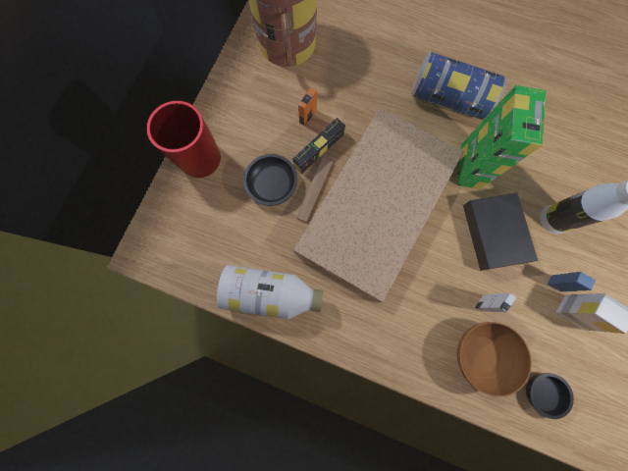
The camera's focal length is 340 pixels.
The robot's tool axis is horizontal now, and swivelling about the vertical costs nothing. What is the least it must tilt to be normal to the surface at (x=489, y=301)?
0 degrees
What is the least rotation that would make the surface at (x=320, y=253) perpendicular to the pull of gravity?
0 degrees
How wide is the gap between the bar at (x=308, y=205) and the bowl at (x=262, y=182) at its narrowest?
2cm
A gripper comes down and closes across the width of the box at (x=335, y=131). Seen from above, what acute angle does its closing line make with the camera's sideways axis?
44 degrees
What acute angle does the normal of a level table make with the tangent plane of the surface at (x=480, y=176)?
0 degrees
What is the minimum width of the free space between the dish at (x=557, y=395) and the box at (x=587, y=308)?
8cm
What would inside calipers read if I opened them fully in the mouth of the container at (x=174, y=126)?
7cm
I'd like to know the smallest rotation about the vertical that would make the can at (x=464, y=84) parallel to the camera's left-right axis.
21 degrees
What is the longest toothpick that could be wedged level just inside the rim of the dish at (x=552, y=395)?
5cm
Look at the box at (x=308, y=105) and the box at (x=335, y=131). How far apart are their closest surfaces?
4cm
